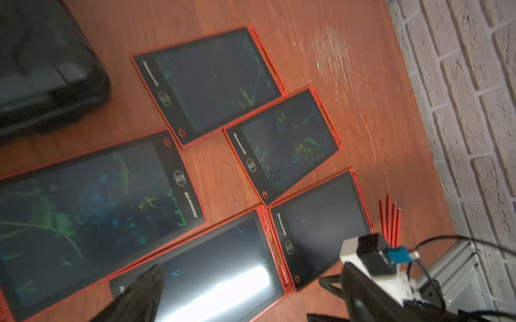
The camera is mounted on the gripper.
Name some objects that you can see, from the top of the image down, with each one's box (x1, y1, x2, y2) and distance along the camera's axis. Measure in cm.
red LCD writing tablet: [133, 26, 285, 146]; 29.1 cm
red LCD writing tablet: [225, 86, 341, 207]; 32.9 cm
red LCD writing tablet: [0, 130, 206, 321]; 21.2 cm
red LCD writing tablet: [270, 169, 373, 291]; 33.1 cm
red LCD writing tablet: [109, 206, 291, 322]; 26.9 cm

